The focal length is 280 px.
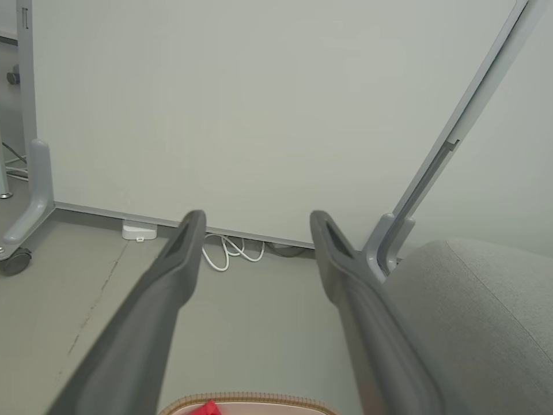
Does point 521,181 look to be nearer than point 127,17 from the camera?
No

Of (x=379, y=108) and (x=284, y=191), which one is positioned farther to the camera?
(x=284, y=191)

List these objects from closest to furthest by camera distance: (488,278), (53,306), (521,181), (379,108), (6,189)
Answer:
(488,278) < (53,306) < (379,108) < (6,189) < (521,181)

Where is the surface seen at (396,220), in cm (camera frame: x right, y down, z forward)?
(38.4, 4.1, 90.8)

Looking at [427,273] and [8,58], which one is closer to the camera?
[427,273]

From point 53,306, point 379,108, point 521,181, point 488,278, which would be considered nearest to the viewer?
point 488,278

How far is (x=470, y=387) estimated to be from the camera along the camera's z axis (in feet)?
1.453

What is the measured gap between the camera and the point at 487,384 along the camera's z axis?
0.421 metres

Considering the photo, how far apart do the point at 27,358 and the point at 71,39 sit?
610 mm

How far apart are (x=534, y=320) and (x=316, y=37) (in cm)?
64.0

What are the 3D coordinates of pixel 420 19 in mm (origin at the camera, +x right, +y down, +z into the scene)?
(314, -410, 592)

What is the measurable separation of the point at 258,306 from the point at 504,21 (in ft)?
2.952

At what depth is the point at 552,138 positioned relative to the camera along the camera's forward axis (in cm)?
79.6

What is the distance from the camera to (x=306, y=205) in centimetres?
81.9

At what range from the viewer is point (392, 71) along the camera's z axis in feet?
2.122

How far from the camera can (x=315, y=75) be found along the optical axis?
627 mm

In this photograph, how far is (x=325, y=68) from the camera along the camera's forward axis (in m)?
0.621

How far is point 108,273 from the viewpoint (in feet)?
2.199

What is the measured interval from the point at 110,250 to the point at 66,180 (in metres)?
0.210

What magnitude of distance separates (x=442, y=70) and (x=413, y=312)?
0.563m

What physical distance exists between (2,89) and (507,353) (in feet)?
7.045

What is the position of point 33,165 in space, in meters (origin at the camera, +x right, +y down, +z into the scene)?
(-0.580, -0.101, 0.633)

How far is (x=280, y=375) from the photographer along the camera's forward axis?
59.9 centimetres
